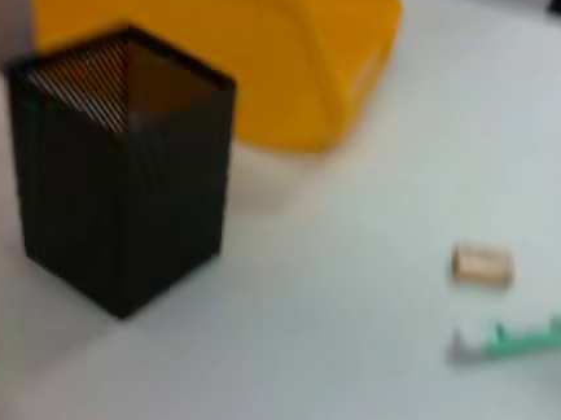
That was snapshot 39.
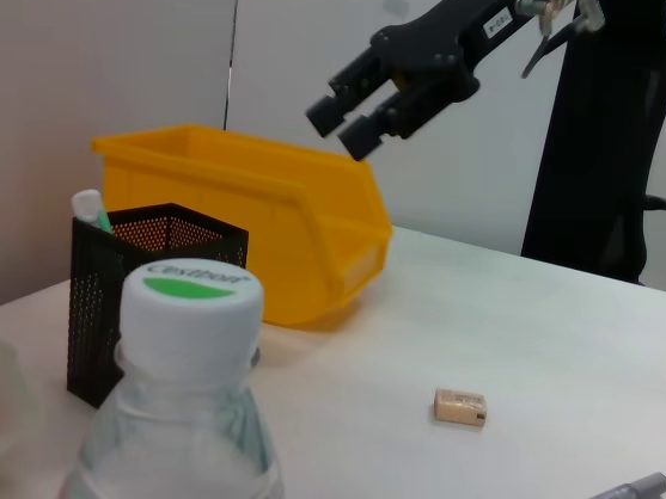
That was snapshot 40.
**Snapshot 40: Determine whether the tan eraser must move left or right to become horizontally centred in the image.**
left

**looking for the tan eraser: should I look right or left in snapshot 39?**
right

